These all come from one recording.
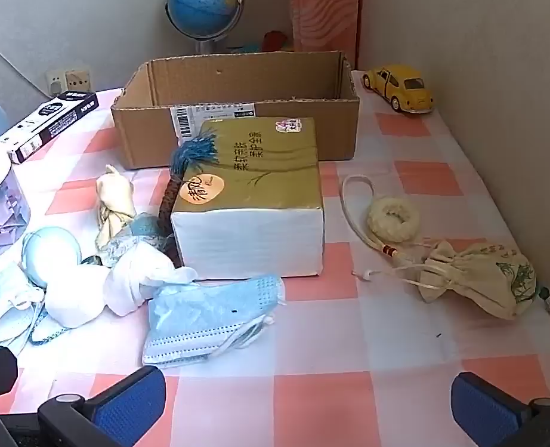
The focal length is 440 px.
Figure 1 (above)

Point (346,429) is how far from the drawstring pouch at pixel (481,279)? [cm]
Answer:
Best guess: 12.1 cm.
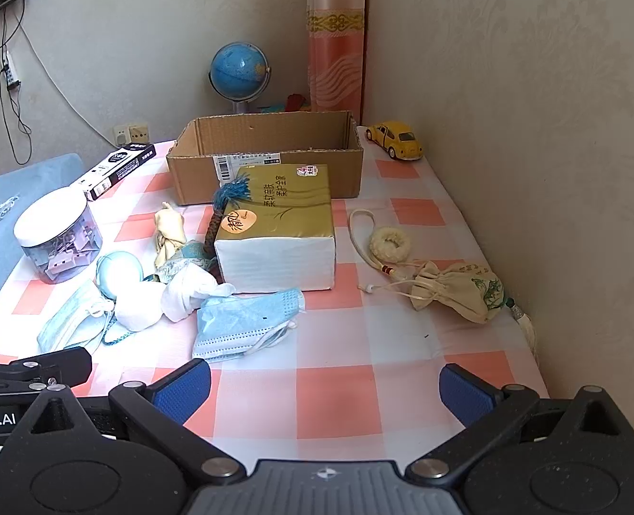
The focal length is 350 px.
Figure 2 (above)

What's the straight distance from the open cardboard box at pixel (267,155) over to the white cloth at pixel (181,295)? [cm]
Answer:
Close to 19.1 cm.
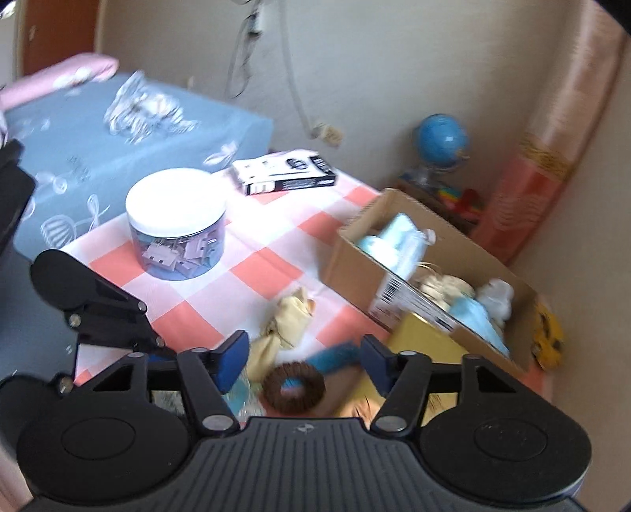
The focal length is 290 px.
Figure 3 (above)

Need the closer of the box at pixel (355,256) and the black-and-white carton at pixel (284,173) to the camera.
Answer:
The nearer one is the box.
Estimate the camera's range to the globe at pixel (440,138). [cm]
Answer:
Its depth is about 85.3 cm.
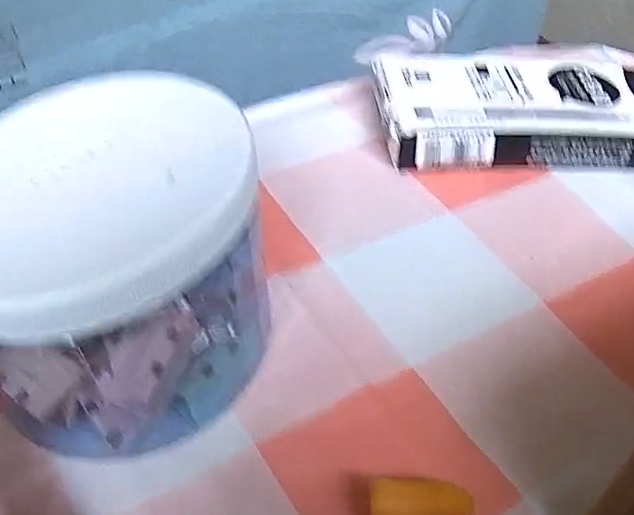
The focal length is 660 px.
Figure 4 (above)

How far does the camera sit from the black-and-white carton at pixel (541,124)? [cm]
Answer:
Roughly 27.7 cm.
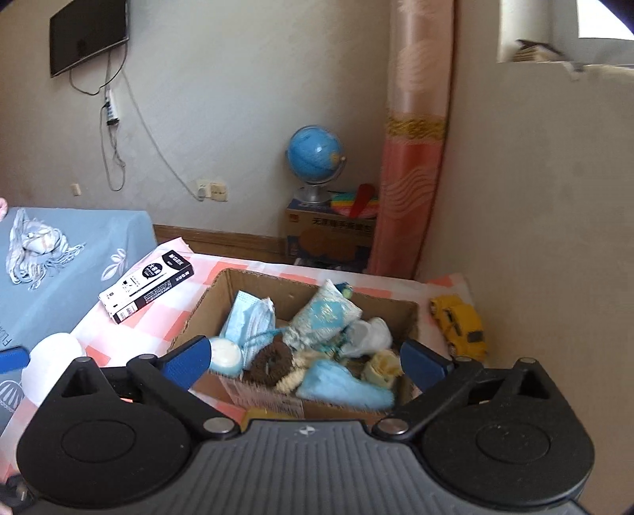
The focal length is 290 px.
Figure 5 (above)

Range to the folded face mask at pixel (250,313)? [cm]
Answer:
That's 32.0 cm.
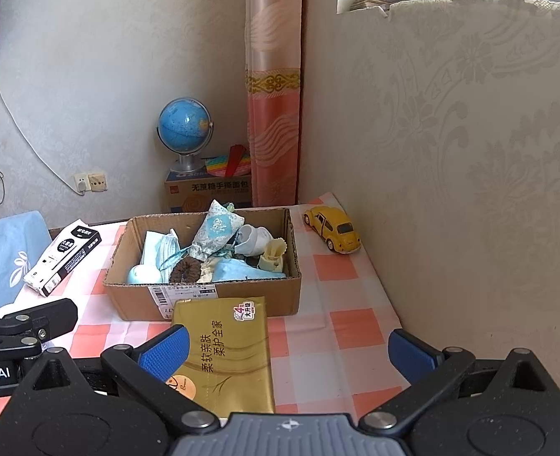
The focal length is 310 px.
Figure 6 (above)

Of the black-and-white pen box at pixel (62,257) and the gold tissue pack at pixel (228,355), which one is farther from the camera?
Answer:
The black-and-white pen box lies farther out.
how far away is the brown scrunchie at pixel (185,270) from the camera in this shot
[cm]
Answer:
About 35.8 cm.
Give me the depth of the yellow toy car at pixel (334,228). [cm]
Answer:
Estimated at 45.4 cm.
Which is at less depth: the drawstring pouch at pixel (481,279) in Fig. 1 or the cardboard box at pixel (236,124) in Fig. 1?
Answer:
I'd say the drawstring pouch.
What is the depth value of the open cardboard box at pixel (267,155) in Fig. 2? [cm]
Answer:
Roughly 38.0 cm.
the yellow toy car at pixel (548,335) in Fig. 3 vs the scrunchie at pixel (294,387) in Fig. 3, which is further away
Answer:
It's the yellow toy car.
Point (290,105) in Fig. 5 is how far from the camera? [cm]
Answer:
About 102.9 cm.
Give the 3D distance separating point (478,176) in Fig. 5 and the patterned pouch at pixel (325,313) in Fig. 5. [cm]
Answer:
~38.1 cm
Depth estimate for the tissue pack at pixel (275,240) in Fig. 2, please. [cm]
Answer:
Depth: 27.2 cm.
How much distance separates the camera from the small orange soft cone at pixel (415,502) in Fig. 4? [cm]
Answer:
Its depth is about 16.7 cm.
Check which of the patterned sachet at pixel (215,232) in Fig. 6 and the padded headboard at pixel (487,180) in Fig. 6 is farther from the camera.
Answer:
The patterned sachet, it's more distant.
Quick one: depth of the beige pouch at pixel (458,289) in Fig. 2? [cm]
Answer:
That's 26.2 cm.
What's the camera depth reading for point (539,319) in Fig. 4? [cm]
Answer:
22.3 cm, roughly.
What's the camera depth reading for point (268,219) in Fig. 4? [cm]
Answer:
26.2 cm from the camera.
